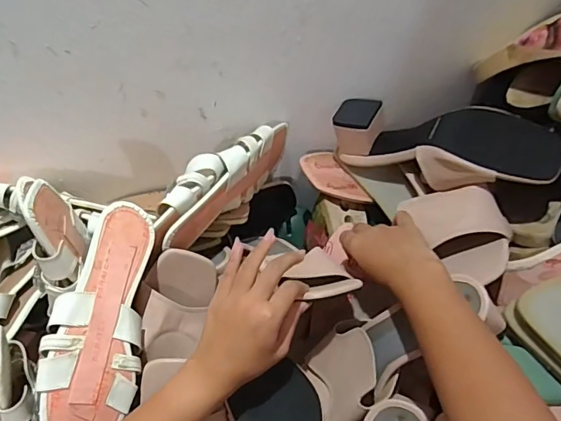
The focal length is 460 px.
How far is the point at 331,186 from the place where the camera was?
1.986ft

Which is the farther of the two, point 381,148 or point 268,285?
point 381,148

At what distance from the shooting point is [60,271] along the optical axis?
0.373 metres

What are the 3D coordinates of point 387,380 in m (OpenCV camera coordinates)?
(0.100, 0.165, 0.447)

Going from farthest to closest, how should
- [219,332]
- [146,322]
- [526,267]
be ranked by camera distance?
[526,267] → [146,322] → [219,332]

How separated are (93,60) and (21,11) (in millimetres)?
78

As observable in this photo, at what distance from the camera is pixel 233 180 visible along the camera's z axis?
51.4 cm

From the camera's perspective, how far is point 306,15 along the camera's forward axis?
50.6cm

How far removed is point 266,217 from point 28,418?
0.434m

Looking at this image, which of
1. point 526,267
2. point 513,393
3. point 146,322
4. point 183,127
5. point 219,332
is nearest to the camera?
point 513,393

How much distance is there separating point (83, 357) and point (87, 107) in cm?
28.2

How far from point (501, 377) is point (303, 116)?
1.269ft

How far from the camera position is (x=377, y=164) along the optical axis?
0.596 m

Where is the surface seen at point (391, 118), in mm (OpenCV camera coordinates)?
(137, -114, 648)

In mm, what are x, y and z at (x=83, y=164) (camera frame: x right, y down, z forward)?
(-254, -59, 571)

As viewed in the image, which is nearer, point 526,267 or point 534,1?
point 526,267

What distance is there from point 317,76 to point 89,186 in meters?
0.322

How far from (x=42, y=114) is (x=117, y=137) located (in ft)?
0.287

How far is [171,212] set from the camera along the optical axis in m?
0.460

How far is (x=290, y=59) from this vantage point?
539 millimetres

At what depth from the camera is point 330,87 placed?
588 millimetres

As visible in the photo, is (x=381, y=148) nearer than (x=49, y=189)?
No

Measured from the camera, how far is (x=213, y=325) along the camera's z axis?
0.383 metres
